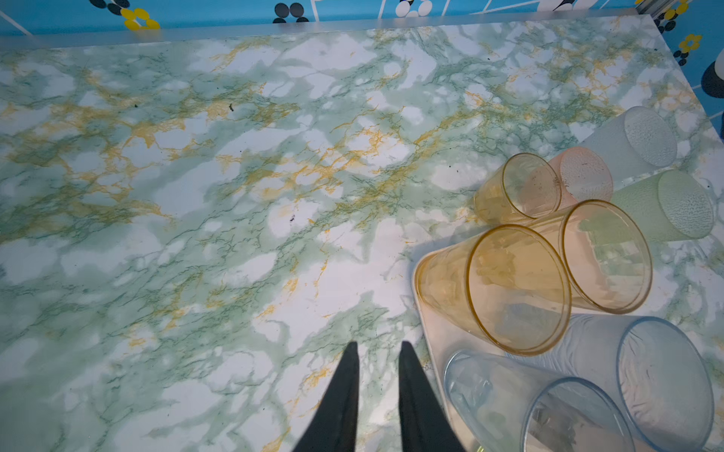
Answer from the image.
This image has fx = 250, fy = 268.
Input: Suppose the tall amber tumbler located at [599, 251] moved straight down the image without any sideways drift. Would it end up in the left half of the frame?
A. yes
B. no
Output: B. no
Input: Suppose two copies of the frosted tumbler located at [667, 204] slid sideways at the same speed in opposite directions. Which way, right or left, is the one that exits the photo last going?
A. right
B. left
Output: B. left
